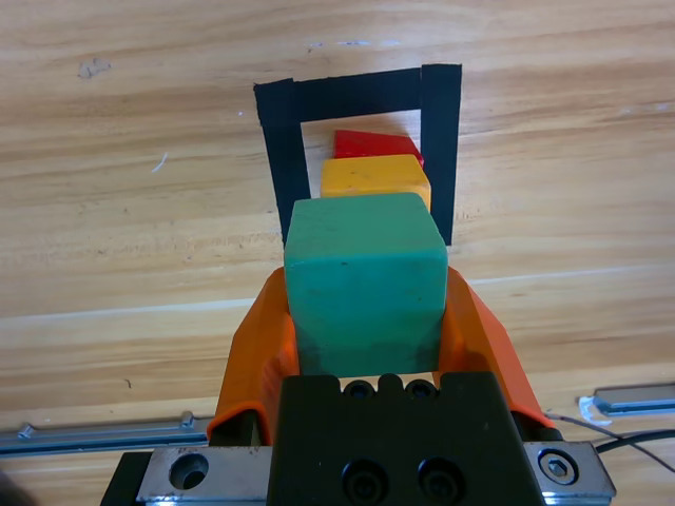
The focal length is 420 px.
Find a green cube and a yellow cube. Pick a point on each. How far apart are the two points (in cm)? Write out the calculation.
Green cube: at (364, 257), depth ~ 10.5 cm
Yellow cube: at (392, 173), depth ~ 16.2 cm
Difference in the image plane ~ 3.6 cm
Depth difference = 16.2 - 10.5 = 5.7 cm
Distance = sqrt(difference in the image plane**2 + depth difference**2) = sqrt(3.6**2 + 5.7**2) = 6.7 cm
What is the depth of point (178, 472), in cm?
7.7
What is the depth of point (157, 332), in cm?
28.7
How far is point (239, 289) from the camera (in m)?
0.269
